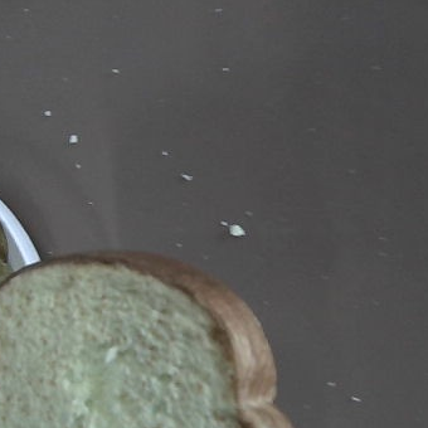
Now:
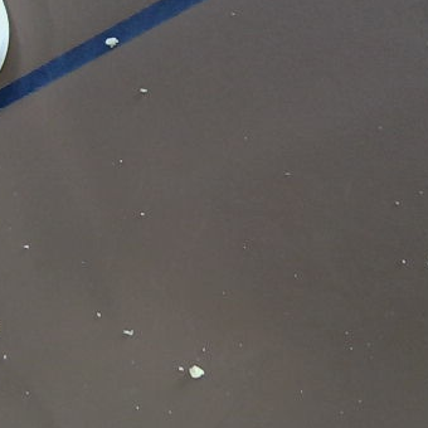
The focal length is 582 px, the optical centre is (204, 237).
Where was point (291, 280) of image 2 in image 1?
[347, 173]
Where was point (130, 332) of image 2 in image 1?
[189, 178]
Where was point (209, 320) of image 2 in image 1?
[261, 188]
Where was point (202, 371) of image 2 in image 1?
[242, 232]
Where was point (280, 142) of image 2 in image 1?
[380, 32]
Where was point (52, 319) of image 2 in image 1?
[124, 145]
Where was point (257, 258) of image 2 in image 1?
[321, 143]
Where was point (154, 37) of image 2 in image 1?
out of view
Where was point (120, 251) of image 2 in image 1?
[198, 99]
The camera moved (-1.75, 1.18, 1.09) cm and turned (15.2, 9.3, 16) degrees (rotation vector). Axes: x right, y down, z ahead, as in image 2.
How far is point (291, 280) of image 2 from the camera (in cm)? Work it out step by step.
Match in image 1: (347, 173)
Lens distortion: small
Corrected for the turn = (347, 173) rotated by (-15.2, -9.3, -16) degrees = (249, 303)
Shift in x = 249 - 291 = -42 px
Pixels from centre = 249 - 204 = 45 px
Depth = (focal length * move right - pixels from centre * move ahead) / shift = (582 * (-1.75) - 45 * 1.09) / (-42) = (-1018.5 - 49.05) / (-42) = -1067.55 / (-42) = 25.4 cm
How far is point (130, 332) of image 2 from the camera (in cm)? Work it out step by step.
Match in image 1: (189, 178)
Lens distortion: small
Corrected for the turn = (189, 178) rotated by (-15.2, -9.3, -16) degrees = (99, 352)
Shift in x = 99 - 130 = -31 px
Pixels from centre = 99 - 204 = -105 px
Depth = (focal length * move right - pixels from centre * move ahead) / shift = (582 * (-1.75) - (-105) * 1.09) / (-31) = (-1018.5 - (-114.45)) / (-31) = -904.05 / (-31) = 29.2 cm
